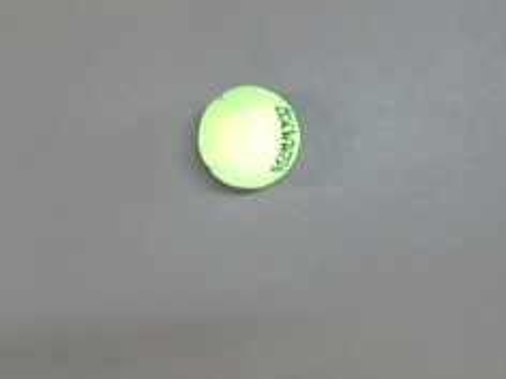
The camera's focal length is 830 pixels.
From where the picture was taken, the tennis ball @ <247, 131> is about 52.3 cm away.
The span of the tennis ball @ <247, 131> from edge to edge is 6.5 cm.
